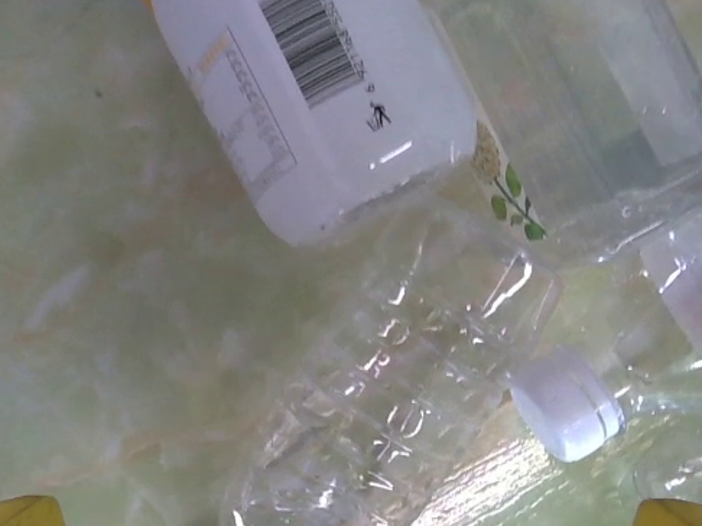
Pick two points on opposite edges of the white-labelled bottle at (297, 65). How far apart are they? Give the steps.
Real size ≈ 6.0 cm
Opposite edges: (205, 114), (417, 2)
Size in the image = √((417 − 205)² + (114 − 2)²) = 240 px
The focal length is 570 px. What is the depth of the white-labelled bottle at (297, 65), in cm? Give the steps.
Depth = focal length × real size ÷ size in the image = 570 × 6.0 ÷ 240 = 14.2 cm
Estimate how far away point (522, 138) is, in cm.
15.7
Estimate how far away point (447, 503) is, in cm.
20.6
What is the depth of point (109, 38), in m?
0.190
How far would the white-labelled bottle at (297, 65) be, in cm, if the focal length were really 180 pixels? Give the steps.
Depth = focal length × real size ÷ size in the image = 180 × 6.0 ÷ 240 = 4.5 cm
